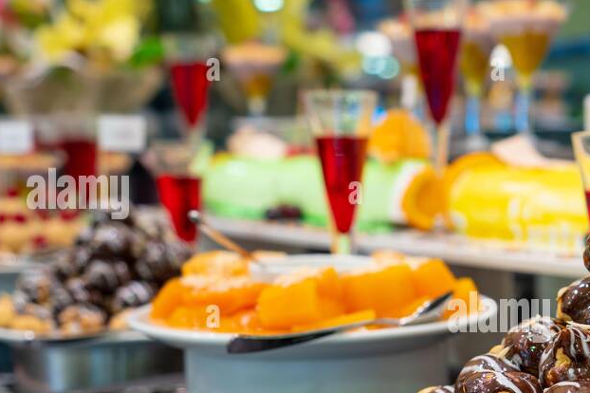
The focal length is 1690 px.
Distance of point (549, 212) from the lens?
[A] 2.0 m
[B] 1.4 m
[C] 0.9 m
B
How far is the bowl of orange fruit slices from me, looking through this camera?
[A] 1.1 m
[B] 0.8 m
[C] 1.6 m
A
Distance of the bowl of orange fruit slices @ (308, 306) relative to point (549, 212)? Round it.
0.3 m
